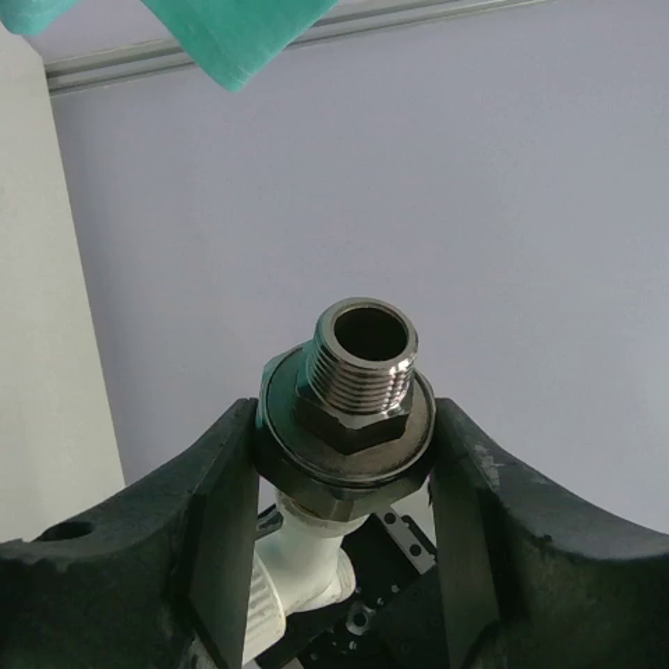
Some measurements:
How much is the width of the silver threaded fitting at pixel (377, 368)?
2.1 cm

How much distance separates the camera from the silver threaded fitting at pixel (377, 368)?
A) 17.8 cm B) 46.9 cm C) 11.0 cm D) 28.9 cm
C

